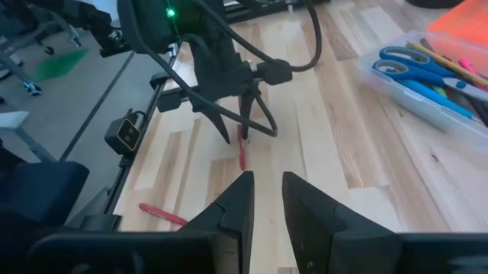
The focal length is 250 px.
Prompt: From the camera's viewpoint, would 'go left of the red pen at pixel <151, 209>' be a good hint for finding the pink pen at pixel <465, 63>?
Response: No.

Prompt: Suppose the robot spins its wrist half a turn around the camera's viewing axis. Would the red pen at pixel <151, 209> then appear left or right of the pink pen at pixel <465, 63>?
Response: Right.

